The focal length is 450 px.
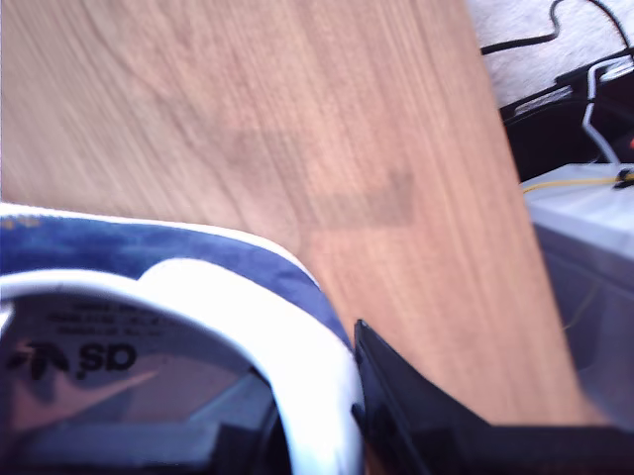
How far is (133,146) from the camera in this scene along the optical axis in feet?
0.507

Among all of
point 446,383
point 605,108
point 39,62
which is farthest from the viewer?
point 605,108

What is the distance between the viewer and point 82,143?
153 mm

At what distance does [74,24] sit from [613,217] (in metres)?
0.548

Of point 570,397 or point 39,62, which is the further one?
point 570,397

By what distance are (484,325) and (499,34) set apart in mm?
953

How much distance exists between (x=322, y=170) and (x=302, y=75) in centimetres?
3.3

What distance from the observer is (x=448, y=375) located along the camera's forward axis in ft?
0.604

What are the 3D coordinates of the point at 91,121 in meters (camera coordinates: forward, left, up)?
(0.152, 0.078, 0.039)

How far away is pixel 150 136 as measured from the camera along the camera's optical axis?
154mm

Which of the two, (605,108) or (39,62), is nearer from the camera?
(39,62)

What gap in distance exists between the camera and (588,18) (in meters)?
0.952

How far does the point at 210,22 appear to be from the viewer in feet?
0.484

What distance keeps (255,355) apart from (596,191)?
656 millimetres

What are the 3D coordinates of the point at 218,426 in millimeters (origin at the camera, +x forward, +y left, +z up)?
(57, 13, -24)

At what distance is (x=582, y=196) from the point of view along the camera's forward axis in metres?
0.619

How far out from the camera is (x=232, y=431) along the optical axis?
0.201 ft

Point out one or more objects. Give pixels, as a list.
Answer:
- blue shoe (148, 286)
